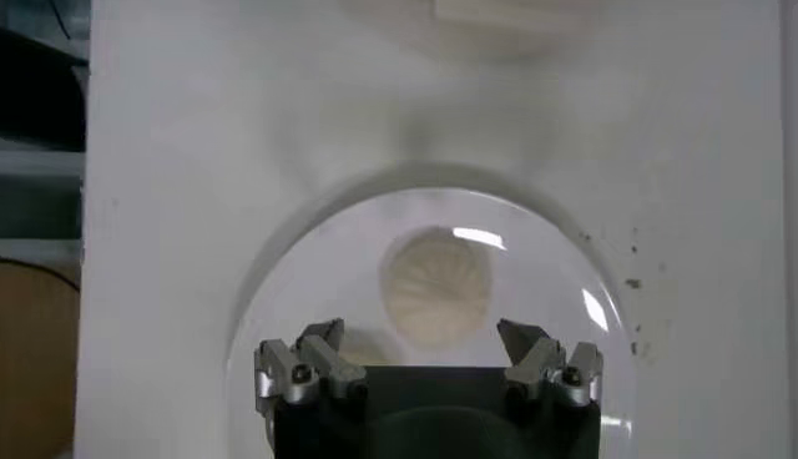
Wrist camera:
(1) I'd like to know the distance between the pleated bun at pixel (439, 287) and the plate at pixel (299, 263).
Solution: 111 millimeters.
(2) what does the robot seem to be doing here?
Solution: handling pale, round bun-like items
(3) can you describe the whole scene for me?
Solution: a white table is seen from above, with a shiny white plate near the bottom holding a round, pale item with pleats and part of another one. a black and silver gripper reaches in from the bottom edge, and there's a blurry beige shape at the top. some small dark specks are scattered on the table to the right, and darker clutter shows off the left side.
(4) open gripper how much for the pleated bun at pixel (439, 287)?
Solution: 90 millimeters.
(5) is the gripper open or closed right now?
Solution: it's open, with a wide gap between the two jaws.
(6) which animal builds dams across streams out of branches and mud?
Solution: beavers build dams like that.
